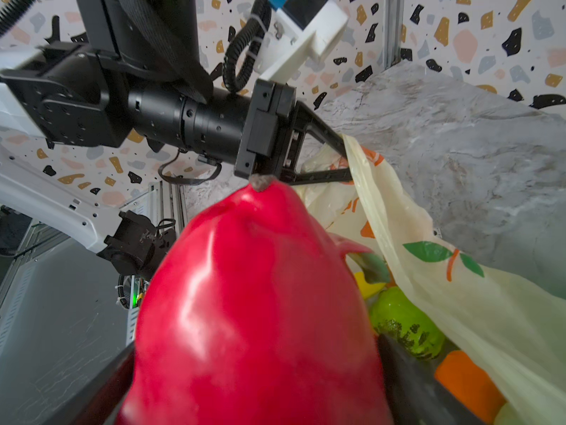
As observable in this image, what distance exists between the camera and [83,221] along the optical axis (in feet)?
1.088

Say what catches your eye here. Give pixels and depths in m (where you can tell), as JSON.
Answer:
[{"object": "yellow fruit", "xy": [365, 287]}, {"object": "green fruit", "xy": [402, 319], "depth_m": 0.262}, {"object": "orange fruit", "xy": [465, 378]}]

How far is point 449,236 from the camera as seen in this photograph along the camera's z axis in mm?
381

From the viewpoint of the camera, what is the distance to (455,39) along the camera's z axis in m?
0.561

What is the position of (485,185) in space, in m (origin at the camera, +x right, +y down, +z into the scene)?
(0.324, -0.041, 0.413)

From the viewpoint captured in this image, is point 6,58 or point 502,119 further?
point 502,119

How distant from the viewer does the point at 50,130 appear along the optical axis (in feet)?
0.606

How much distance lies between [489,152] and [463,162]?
44 millimetres

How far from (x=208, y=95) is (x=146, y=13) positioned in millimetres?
60

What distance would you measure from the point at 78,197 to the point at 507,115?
2.487 feet

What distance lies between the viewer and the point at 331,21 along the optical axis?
0.179 m

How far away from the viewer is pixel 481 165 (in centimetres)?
43.5

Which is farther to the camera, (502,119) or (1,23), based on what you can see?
(502,119)

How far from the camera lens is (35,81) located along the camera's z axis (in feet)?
0.518

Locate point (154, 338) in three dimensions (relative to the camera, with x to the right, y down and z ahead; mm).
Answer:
(-35, 32, 61)

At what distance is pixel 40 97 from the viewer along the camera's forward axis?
16.6cm

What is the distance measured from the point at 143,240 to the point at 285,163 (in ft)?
1.083

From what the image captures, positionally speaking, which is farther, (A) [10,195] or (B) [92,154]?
(B) [92,154]
